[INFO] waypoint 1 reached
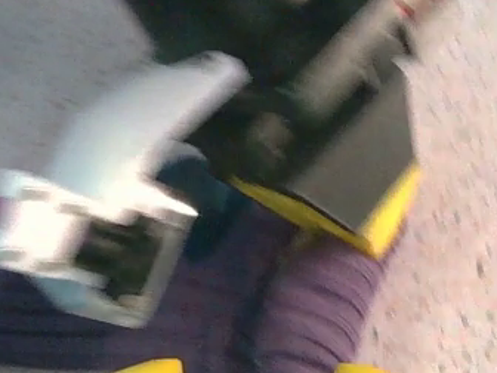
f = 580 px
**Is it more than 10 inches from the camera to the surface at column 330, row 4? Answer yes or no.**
no

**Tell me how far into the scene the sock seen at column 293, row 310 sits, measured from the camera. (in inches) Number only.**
7.9

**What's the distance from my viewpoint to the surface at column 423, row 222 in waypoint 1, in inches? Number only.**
9.8

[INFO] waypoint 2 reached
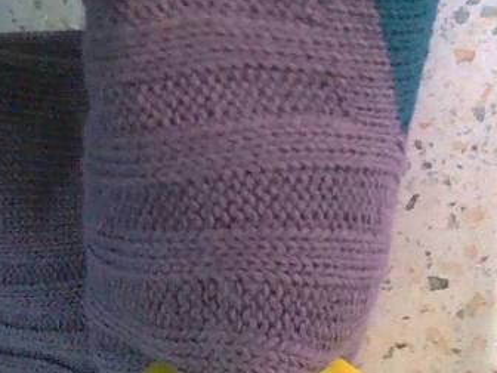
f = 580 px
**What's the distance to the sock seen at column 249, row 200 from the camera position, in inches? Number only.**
2.7

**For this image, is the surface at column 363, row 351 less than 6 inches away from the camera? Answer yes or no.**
yes

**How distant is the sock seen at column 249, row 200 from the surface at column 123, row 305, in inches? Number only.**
0.9

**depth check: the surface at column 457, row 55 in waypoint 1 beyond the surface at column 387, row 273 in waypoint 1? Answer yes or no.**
yes

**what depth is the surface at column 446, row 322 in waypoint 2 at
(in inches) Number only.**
4.1

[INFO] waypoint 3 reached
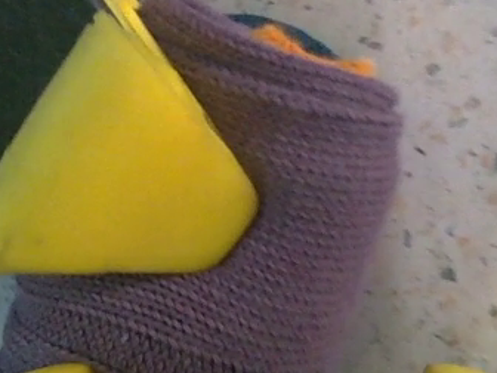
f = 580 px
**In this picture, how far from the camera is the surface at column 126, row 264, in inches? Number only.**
3.1

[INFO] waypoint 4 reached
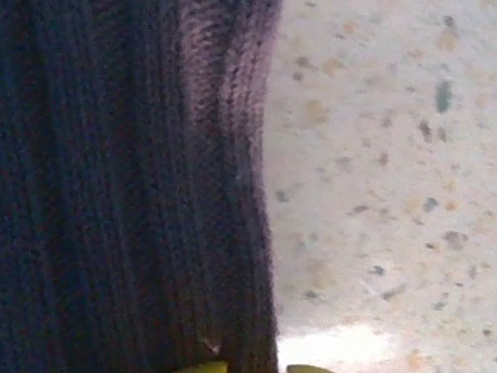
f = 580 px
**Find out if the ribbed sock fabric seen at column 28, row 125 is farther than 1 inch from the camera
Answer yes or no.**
yes

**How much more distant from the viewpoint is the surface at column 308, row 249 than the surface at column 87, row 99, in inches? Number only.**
1.0

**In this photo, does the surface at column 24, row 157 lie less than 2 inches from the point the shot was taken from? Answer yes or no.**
no

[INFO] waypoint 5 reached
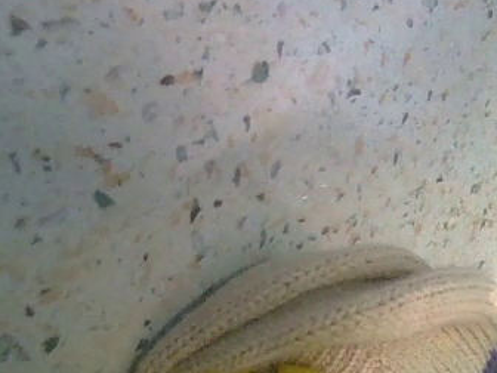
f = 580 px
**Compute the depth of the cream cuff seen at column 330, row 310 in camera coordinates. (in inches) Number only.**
3.5

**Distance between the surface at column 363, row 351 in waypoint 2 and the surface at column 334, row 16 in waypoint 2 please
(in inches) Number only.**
2.6

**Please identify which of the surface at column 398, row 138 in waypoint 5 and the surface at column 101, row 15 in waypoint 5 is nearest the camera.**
surface at column 101, row 15 in waypoint 5

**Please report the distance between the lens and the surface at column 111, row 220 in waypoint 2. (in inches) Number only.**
3.0

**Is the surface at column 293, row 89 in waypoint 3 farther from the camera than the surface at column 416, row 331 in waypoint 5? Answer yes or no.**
no

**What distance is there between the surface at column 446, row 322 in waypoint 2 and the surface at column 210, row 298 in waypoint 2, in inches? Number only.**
2.1

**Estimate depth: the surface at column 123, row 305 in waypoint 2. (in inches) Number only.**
3.1

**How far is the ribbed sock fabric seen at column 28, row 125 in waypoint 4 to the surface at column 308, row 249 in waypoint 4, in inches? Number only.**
2.0

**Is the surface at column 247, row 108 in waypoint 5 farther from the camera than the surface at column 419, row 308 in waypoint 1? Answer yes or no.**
no

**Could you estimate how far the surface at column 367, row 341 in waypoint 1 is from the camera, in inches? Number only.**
9.1

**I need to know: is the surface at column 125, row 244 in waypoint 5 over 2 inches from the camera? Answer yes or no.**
yes

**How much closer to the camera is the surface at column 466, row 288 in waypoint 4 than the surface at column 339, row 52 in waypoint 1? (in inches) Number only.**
0.9

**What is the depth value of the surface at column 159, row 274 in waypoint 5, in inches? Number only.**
3.2

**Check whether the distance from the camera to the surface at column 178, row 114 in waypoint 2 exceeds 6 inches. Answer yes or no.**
no

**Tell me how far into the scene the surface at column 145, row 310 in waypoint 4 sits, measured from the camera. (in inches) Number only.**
3.2

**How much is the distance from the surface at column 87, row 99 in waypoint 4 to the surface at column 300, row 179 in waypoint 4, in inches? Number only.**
1.5

